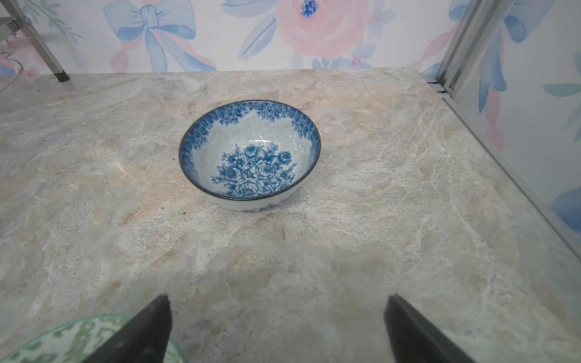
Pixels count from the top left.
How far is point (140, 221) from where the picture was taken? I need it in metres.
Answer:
0.203 m
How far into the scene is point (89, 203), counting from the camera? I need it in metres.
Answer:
0.213 m
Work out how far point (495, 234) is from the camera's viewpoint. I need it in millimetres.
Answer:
204 mm
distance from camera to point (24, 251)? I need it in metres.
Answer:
0.181 m
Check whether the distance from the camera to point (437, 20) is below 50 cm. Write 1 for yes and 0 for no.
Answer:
1
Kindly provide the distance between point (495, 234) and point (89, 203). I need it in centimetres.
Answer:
37.3 cm
